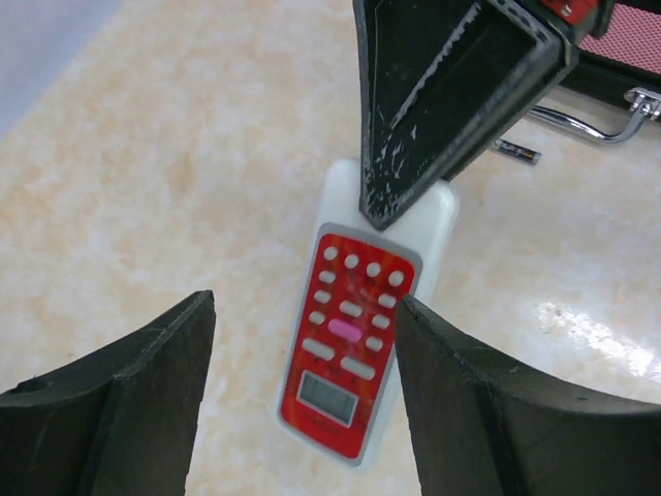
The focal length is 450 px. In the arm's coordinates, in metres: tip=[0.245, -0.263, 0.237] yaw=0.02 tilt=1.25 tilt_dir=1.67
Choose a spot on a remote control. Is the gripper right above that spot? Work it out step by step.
Remote control: at (371, 268)
Spot straight below the gripper: (325, 330)
Gap right in the picture ≈ 0.021 m
Gap up in the picture ≈ 0.020 m
Picture right, in the arm's axes = (cos(yaw), sin(yaw)) = (cos(0.02), sin(0.02)) = (1.000, 0.020)
Picture up, in the arm's axes = (-sin(yaw), cos(yaw)) = (-0.020, 1.000)
Move = gap right × picture right + gap up × picture up = 0.021 × (1.000, 0.020) + 0.020 × (-0.020, 1.000) = (0.021, 0.020) m
Goal = tip + move = (0.245, -0.263) + (0.021, 0.020) = (0.266, -0.243) m
Length of the move = √(0.021² + 0.020²) = 0.029 m
Lined up (within 0.02 m)? 0.029 ≥ 0.02, so no
